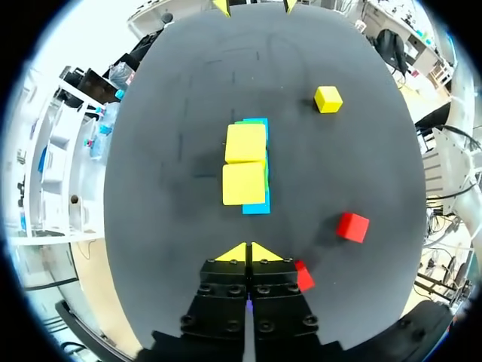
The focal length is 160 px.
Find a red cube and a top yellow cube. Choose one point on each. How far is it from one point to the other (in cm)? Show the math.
Red cube: pixel (352, 229), depth ≈ 15.5 cm
Top yellow cube: pixel (245, 139), depth ≈ 12.0 cm
Offset in the image plane ≈ 15.5 cm
Depth offset = 15.5 − 12.0 = 3.5 cm
Straight-line distance = √(offset in the image plane² + depth offset²) = √(15.5² + 3.5²) = 15.9 cm
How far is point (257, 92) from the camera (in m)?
0.222
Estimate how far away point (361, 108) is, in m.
0.197
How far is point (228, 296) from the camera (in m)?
0.062
